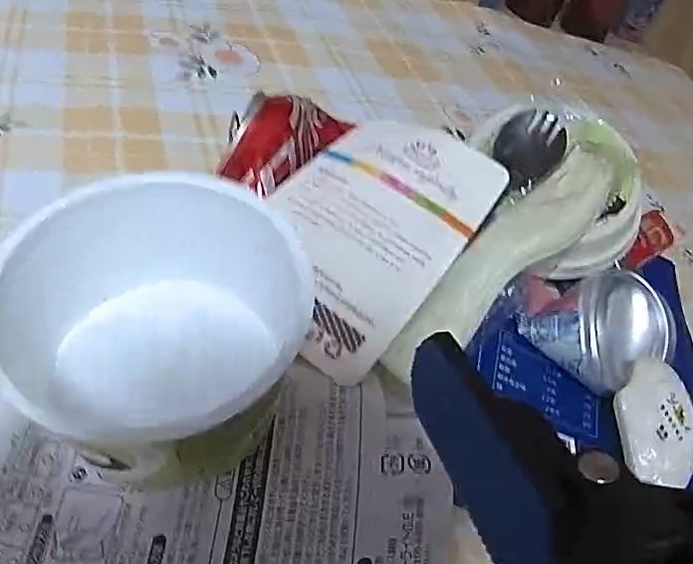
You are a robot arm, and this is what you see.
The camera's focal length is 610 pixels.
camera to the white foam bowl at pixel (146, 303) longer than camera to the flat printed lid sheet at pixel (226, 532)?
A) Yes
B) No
A
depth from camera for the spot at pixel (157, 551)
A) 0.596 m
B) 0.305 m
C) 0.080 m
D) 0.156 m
D
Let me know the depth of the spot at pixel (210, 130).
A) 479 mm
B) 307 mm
B
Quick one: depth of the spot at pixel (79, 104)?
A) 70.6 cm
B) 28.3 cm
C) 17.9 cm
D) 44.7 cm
B
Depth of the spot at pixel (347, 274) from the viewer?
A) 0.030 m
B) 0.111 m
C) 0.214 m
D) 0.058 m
C
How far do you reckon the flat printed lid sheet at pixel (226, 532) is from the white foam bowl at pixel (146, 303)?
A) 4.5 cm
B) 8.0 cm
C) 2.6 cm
B
